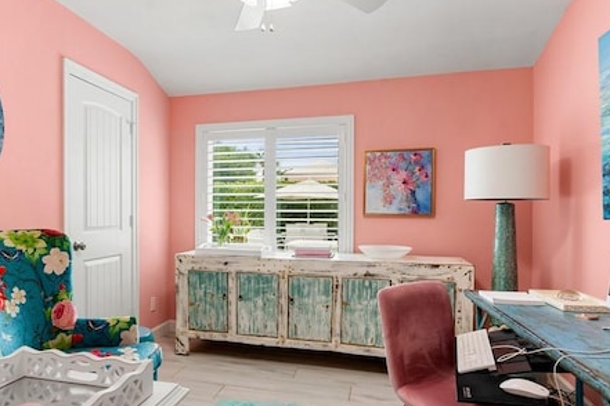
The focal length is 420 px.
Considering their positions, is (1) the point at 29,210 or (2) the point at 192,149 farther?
(2) the point at 192,149

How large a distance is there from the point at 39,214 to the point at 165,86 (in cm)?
181

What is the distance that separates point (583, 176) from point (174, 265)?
287 centimetres

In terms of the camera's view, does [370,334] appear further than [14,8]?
Yes

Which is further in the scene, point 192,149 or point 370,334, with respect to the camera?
point 192,149

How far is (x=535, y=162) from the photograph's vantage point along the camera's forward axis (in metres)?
2.59

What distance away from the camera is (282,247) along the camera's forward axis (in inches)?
144

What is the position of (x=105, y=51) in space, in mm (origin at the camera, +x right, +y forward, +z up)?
(-1421, 2887, 1080)

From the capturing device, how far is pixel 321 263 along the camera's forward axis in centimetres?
313

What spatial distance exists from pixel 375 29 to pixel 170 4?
1368mm

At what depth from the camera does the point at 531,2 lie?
2.74 m

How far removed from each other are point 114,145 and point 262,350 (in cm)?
199

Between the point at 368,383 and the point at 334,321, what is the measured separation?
463mm

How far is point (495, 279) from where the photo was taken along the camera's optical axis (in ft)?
9.28

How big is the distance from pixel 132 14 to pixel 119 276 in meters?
1.85

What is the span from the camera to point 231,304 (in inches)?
126

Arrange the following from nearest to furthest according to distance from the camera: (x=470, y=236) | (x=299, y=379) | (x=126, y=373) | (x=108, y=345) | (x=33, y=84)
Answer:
(x=126, y=373) → (x=108, y=345) → (x=33, y=84) → (x=299, y=379) → (x=470, y=236)

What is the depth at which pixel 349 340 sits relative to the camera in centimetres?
308

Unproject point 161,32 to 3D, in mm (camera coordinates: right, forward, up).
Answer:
(-1030, 2940, 1216)

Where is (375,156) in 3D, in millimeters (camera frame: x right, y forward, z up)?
(550, 3544, 372)

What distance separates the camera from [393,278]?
3042 millimetres

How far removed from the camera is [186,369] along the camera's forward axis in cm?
296

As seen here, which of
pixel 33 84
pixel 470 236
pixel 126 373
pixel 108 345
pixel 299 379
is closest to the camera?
pixel 126 373
